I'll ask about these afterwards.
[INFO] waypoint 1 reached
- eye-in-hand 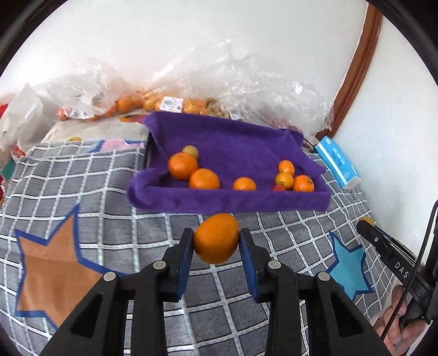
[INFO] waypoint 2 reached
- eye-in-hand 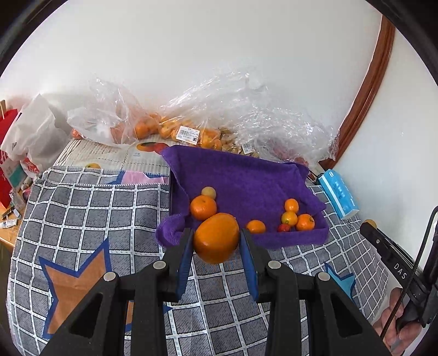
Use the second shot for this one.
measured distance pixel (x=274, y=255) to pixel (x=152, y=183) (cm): 25.1
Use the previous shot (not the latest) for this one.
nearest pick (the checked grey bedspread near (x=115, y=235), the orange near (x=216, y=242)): orange
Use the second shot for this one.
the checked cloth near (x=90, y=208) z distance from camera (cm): 21.7
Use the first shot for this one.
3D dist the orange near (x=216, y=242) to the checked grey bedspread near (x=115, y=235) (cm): 12.5
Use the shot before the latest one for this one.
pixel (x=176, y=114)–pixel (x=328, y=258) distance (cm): 38.1
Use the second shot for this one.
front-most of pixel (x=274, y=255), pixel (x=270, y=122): pixel (x=274, y=255)
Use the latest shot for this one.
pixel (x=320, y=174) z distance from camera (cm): 51.5
